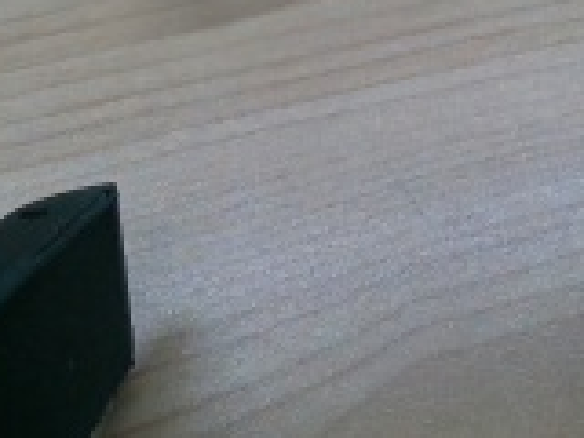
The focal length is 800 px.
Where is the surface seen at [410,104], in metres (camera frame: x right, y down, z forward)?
(0.019, -0.019, 0.126)

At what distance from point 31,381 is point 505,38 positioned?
93 millimetres

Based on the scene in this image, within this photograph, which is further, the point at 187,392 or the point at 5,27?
the point at 5,27

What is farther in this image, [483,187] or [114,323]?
[483,187]

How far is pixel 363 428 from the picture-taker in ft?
0.340

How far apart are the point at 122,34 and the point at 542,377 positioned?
8.7cm

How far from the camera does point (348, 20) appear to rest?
5.29 inches

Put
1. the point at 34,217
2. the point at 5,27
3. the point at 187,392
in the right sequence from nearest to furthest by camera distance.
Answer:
1. the point at 34,217
2. the point at 187,392
3. the point at 5,27

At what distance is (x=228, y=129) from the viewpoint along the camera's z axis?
0.126 metres

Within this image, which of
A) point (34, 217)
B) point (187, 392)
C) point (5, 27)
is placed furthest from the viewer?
point (5, 27)

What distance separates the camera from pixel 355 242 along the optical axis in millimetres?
116

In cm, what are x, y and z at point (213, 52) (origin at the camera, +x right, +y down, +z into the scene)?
(-1.3, -2.8, 13.3)

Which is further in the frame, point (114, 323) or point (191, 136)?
point (191, 136)

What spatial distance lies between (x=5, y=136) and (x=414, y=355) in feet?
0.235

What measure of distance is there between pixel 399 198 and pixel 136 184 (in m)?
0.040

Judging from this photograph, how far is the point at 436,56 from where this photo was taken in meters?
0.130

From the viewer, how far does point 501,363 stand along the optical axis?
0.348 feet

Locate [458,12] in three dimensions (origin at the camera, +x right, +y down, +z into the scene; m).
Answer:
(0.029, -0.036, 0.134)

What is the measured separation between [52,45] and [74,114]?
0.015 m

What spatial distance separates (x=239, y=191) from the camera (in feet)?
0.396

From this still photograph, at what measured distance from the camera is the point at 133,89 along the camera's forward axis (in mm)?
130

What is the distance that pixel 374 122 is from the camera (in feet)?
0.409
